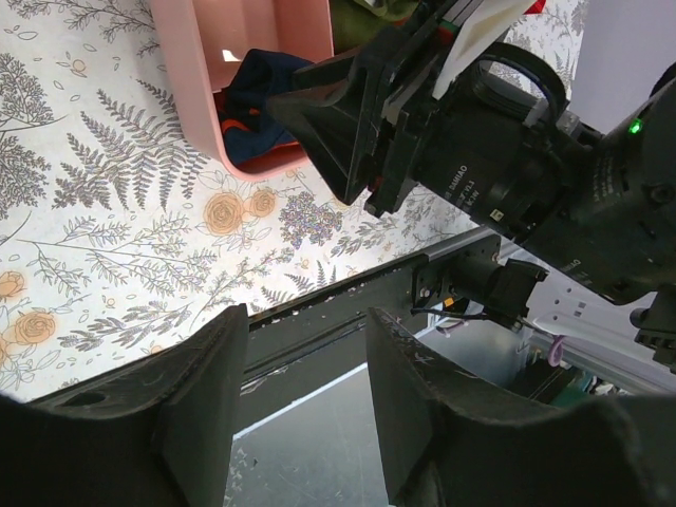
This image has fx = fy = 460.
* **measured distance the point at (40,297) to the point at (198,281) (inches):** 5.0
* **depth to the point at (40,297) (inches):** 12.8
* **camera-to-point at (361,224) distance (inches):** 20.8
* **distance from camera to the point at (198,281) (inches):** 16.1
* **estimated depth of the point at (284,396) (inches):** 20.8
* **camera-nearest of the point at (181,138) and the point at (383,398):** point at (383,398)
